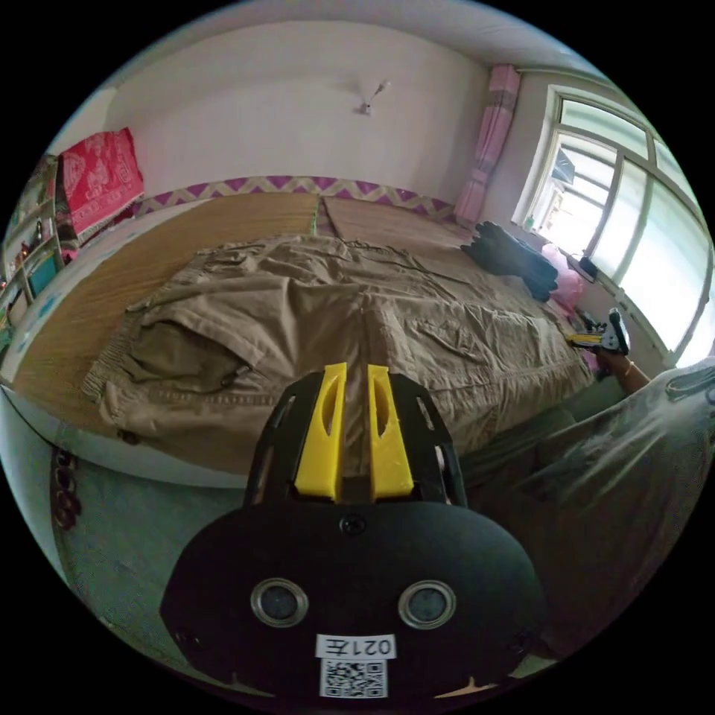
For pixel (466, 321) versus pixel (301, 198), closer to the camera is pixel (466, 321).
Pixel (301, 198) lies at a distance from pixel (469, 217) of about 170.7 cm.
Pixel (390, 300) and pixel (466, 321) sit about 15.2 cm from each other.
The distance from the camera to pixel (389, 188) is 172.8 cm.
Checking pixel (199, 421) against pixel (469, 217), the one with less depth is pixel (199, 421).
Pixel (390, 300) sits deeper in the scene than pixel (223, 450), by 12.5 cm.
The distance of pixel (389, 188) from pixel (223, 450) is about 250.6 cm.
